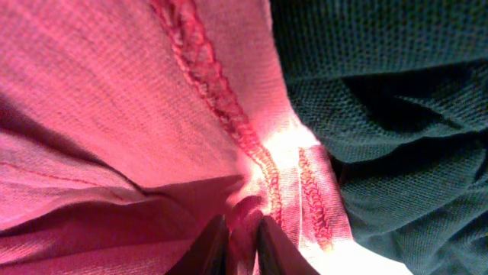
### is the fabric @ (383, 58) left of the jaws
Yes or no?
no

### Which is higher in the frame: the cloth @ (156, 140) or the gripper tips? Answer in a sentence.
In the frame, the cloth @ (156, 140) appears higher than the gripper tips.

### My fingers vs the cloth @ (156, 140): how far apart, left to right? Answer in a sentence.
I need to move sideways to line up with the cloth @ (156, 140), and the move is 2.2 cm to the left.

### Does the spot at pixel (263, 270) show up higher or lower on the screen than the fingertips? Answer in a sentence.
In the shot, the spot at pixel (263, 270) appears lower than the fingertips.

